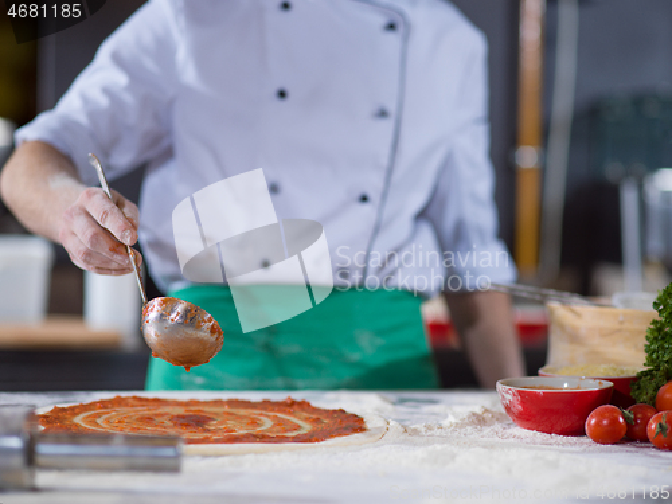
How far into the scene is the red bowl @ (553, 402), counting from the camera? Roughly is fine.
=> 109 cm
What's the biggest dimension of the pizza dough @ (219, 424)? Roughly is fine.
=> 37 cm
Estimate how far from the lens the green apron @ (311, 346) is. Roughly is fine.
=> 145 cm
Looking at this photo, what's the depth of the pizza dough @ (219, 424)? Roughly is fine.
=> 112 cm
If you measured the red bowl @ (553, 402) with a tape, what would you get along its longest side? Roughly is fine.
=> 11 cm
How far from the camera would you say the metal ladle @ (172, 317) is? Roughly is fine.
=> 115 cm
